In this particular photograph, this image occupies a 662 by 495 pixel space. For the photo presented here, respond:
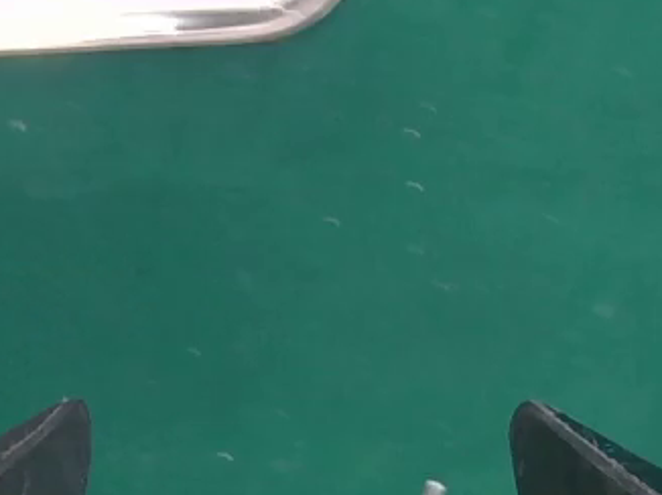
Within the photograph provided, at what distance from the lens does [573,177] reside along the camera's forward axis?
0.908ft

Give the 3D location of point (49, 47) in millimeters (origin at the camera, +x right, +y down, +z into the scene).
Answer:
(-91, -64, 261)

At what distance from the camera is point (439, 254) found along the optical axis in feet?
0.925

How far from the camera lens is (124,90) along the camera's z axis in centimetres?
26.6

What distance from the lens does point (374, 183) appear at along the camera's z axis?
276mm

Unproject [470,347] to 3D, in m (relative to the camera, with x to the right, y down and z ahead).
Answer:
(0.050, 0.037, 0.291)

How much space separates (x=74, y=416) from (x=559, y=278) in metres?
0.196

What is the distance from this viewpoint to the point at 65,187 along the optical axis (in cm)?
27.3

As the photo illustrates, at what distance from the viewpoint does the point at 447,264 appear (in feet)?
0.928

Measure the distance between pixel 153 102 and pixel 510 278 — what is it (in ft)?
0.448

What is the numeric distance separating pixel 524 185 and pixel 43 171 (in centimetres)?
16.4

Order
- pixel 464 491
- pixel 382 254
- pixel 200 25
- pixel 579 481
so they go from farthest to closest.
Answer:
pixel 464 491 → pixel 382 254 → pixel 200 25 → pixel 579 481

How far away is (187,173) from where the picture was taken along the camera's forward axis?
0.273m

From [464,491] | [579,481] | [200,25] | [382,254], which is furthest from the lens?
[464,491]

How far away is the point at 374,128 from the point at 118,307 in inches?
4.31

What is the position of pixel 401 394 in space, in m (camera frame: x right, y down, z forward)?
(0.026, 0.055, 0.294)

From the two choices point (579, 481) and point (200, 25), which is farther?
point (200, 25)

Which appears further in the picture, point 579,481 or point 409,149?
point 409,149

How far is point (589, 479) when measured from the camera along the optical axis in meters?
0.107

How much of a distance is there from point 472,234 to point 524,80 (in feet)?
0.175

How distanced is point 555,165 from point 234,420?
0.481ft

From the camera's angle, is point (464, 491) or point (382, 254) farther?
point (464, 491)

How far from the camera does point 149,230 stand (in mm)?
277
